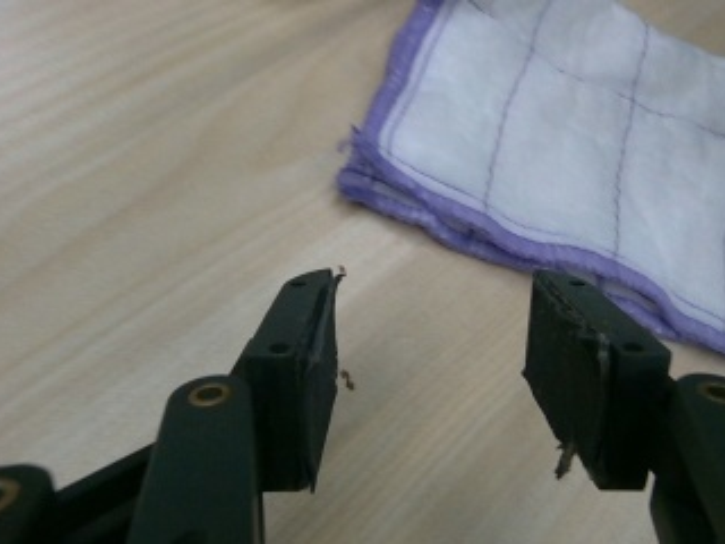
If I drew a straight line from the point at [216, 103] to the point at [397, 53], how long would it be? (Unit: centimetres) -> roughly 6.7 cm
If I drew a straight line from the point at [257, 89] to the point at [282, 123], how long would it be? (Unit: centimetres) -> roughly 1.7 cm
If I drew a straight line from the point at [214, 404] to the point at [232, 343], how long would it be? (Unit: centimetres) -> roughly 7.0 cm
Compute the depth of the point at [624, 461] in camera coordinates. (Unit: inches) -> roughly 2.7 in
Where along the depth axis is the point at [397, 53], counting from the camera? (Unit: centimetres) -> roughly 17.8 cm
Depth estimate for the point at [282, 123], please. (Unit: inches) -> roughly 6.6 in
